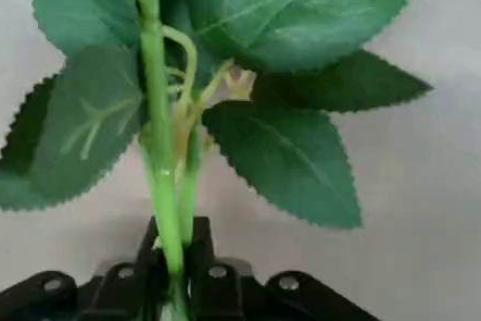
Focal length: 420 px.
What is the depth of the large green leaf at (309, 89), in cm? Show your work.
True size ≈ 4.7 cm
Edge pixels: (253, 99), (406, 72)
Size in the image = sqrt((406 - 253)^2 + (99 - 72)^2) = 155 px
Distance from the camera = focal length * true size / size in the image = 420 * 4.7 / 155 = 12.7 cm
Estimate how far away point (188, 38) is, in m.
0.113
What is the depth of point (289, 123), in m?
0.116
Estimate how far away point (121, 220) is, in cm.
17.6
